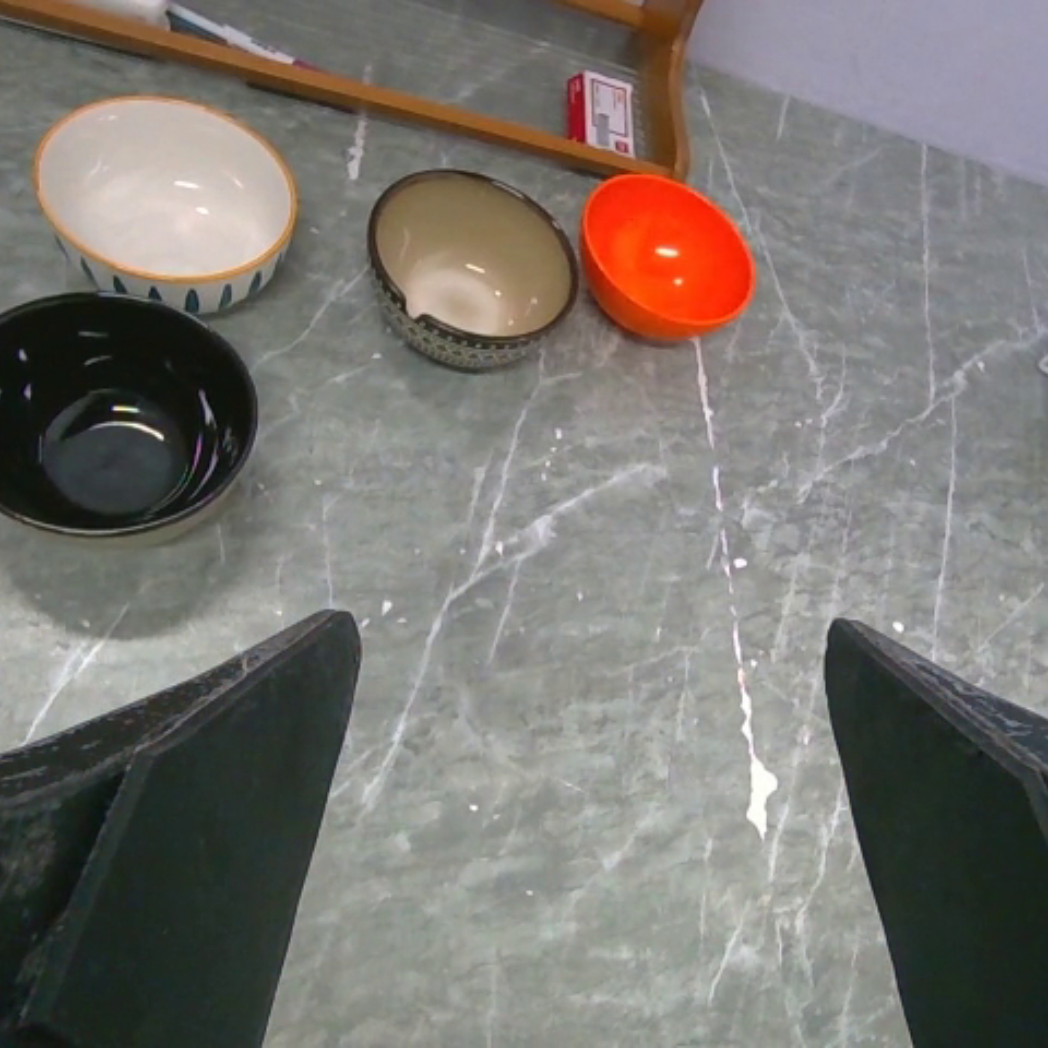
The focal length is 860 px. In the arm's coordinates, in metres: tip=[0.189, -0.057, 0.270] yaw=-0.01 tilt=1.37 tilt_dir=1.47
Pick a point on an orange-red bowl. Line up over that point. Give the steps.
Orange-red bowl: pixel (667, 254)
Going straight down, the gripper lands at: (360, 835)
Gap right in the picture ≈ 0.138 m
Gap up in the picture ≈ 0.356 m
Picture right, in the arm's axes = (cos(yaw), sin(yaw)) = (cos(-0.01), sin(-0.01)) = (1.000, -0.010)
Picture up, in the arm's axes = (-sin(yaw), cos(yaw)) = (0.010, 1.000)
Move = gap right · picture right + gap up · picture up = 0.138 · (1.000, -0.010) + 0.356 · (0.010, 1.000) = (0.142, 0.355) m
Target = tip + move = (0.189, -0.057) + (0.142, 0.355) = (0.331, 0.298) m
Length of the move = √(0.142² + 0.355²) = 0.382 m
Already lined up (within 0.02 m)? 0.382 ≥ 0.02, so no
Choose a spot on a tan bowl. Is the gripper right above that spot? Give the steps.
Tan bowl: pixel (472, 267)
Going straight down, the gripper lands at: (360, 835)
Gap right in the picture ≈ 0.018 m
Gap up in the picture ≈ 0.307 m
Picture right, in the arm's axes = (cos(yaw), sin(yaw)) = (cos(-0.01), sin(-0.01)) = (1.000, -0.010)
Picture up, in the arm's axes = (-sin(yaw), cos(yaw)) = (0.010, 1.000)
Move = gap right · picture right + gap up · picture up = 0.018 · (1.000, -0.010) + 0.307 · (0.010, 1.000) = (0.021, 0.307) m
Target = tip + move = (0.189, -0.057) + (0.021, 0.307) = (0.210, 0.250) m
Length of the move = √(0.021² + 0.307²) = 0.308 m
Lined up (within 0.02 m)? 0.308 ≥ 0.02, so no
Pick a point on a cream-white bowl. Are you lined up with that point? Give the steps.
Cream-white bowl: pixel (164, 193)
Going straight down, the gripper lands at: (360, 835)
Gap right in the picture ≈ -0.143 m
Gap up in the picture ≈ 0.300 m
Picture right, in the arm's axes = (cos(yaw), sin(yaw)) = (cos(-0.01), sin(-0.01)) = (1.000, -0.010)
Picture up, in the arm's axes = (-sin(yaw), cos(yaw)) = (0.010, 1.000)
Move = gap right · picture right + gap up · picture up = -0.143 · (1.000, -0.010) + 0.300 · (0.010, 1.000) = (-0.140, 0.301) m
Target = tip + move = (0.189, -0.057) + (-0.140, 0.301) = (0.049, 0.244) m
Length of the move = √((-0.140)² + 0.301²) = 0.332 m
Lined up (within 0.02 m)? 0.332 ≥ 0.02, so no
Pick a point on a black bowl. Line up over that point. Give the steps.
Black bowl: pixel (97, 413)
Going straight down, the gripper lands at: (360, 835)
Gap right in the picture ≈ -0.140 m
Gap up in the picture ≈ 0.166 m
Picture right, in the arm's axes = (cos(yaw), sin(yaw)) = (cos(-0.01), sin(-0.01)) = (1.000, -0.010)
Picture up, in the arm's axes = (-sin(yaw), cos(yaw)) = (0.010, 1.000)
Move = gap right · picture right + gap up · picture up = -0.140 · (1.000, -0.010) + 0.166 · (0.010, 1.000) = (-0.138, 0.167) m
Target = tip + move = (0.189, -0.057) + (-0.138, 0.167) = (0.051, 0.110) m
Length of the move = √((-0.138)² + 0.167²) = 0.217 m
Already lined up (within 0.02 m)? 0.217 ≥ 0.02, so no
